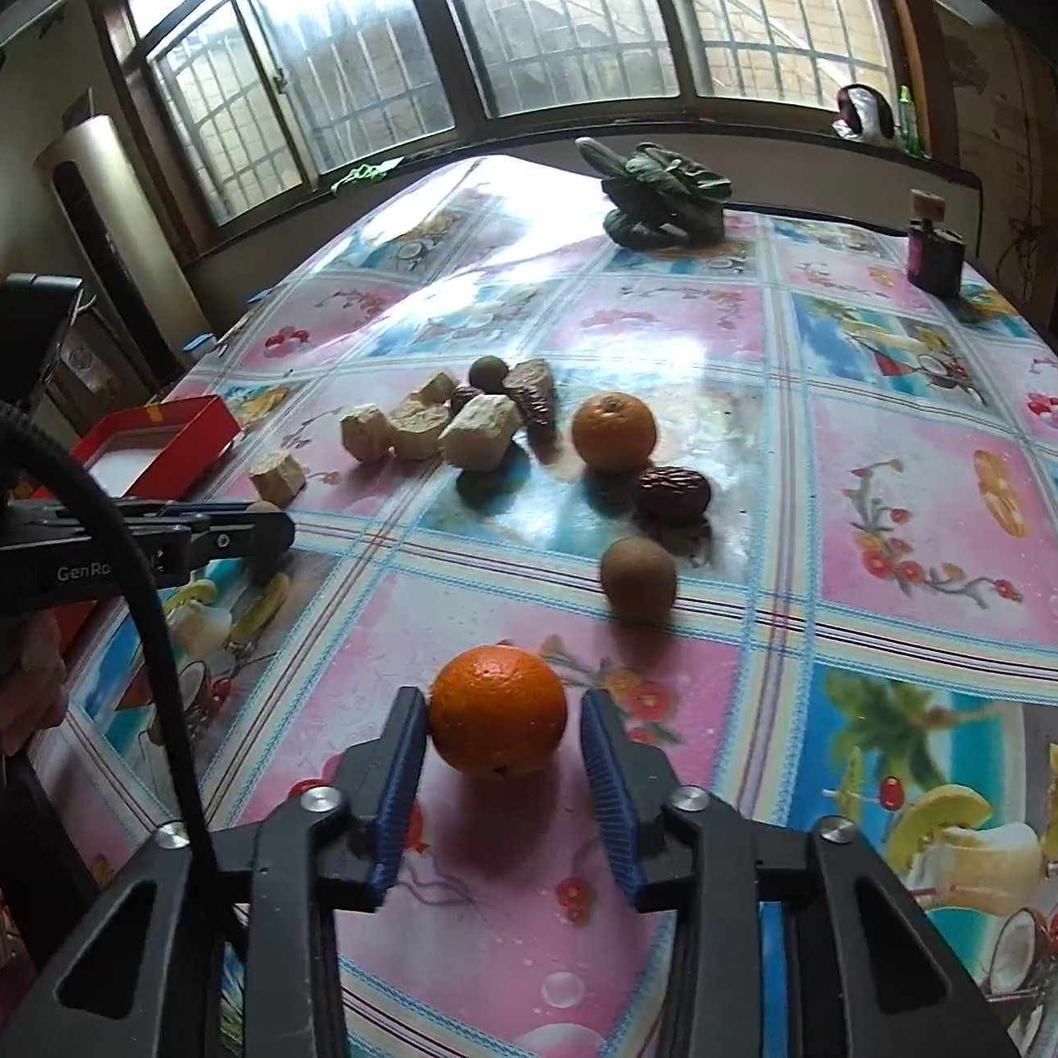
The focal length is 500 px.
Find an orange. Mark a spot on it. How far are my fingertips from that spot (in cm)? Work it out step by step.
Where the fingertips would meet: pixel (499, 716), depth ~ 12.9 cm
Orange: pixel (497, 710), depth ~ 10.8 cm
Ahead = object depth - fingertip depth = 10.8 - 12.9 = -2.1 cm
Right of the fingertips ~ -0.1 cm
Down from the fingertips ~ -0.7 cm
Distance = sqrt(ahead**2 + right**2 + down**2) = sqrt((-2.1)**2 + (-0.1)**2 + (-0.7)**2) = 2.2 cm
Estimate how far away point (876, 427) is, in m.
0.17
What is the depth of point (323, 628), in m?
0.18
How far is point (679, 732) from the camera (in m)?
0.12
